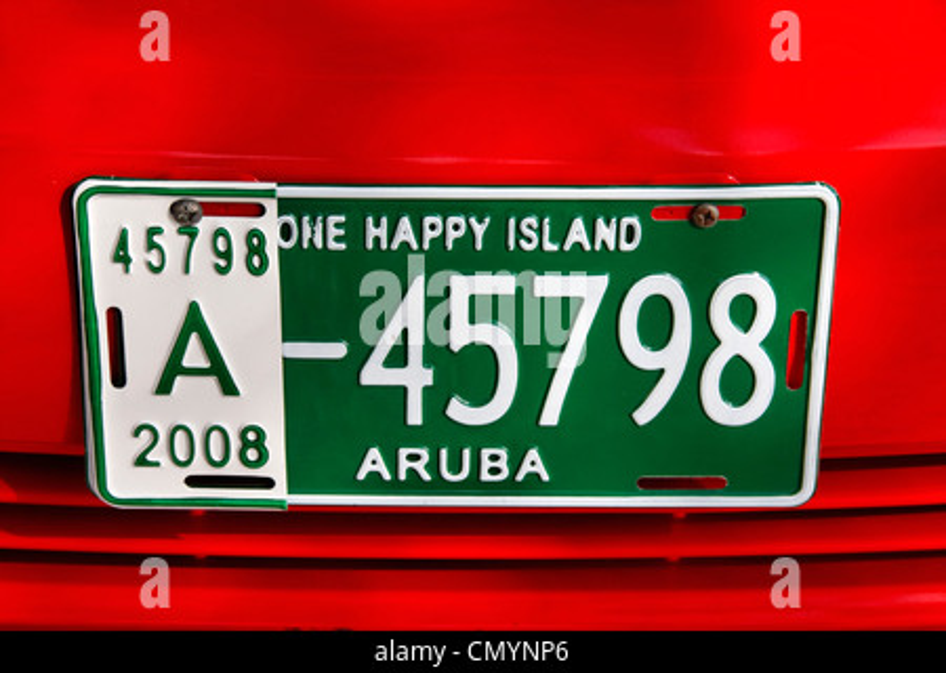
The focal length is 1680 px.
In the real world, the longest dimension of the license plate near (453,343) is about 298 millimetres.
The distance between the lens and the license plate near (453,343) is 677 millimetres.
